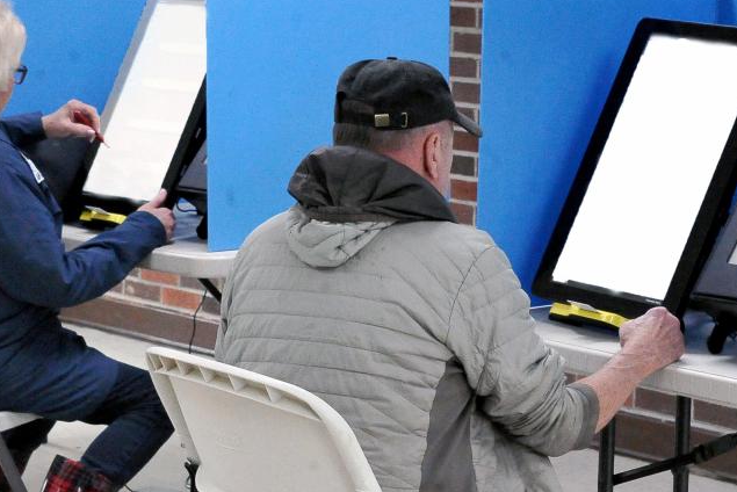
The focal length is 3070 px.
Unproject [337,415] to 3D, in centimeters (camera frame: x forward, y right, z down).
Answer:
(342, -3, 19)

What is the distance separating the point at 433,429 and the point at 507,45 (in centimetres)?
134

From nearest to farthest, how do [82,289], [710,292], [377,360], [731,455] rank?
[377,360], [710,292], [82,289], [731,455]

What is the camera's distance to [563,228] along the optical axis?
4915 millimetres

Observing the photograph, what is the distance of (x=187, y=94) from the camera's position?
6.31 meters

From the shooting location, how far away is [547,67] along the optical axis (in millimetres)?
4928

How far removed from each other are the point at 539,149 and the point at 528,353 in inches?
51.7

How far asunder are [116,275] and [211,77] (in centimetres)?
42

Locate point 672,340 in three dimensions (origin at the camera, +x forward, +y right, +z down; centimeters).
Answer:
(428, 42, 13)

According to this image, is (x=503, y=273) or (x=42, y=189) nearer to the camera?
(x=503, y=273)

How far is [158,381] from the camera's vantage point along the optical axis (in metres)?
3.83

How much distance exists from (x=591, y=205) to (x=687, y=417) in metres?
0.44

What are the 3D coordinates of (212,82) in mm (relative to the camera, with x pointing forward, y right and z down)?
(5758, -292, -306)

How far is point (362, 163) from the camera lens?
3695 mm

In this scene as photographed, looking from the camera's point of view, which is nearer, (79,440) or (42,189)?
(42,189)

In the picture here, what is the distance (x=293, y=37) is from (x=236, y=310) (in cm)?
213

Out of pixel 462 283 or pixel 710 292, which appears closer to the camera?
pixel 462 283

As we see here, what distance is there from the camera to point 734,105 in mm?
4589

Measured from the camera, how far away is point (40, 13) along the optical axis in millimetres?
6638

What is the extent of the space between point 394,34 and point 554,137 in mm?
1343

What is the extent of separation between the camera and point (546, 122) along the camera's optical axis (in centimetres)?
495

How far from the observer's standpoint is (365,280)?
3645 millimetres

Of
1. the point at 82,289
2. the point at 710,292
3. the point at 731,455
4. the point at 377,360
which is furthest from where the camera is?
the point at 731,455
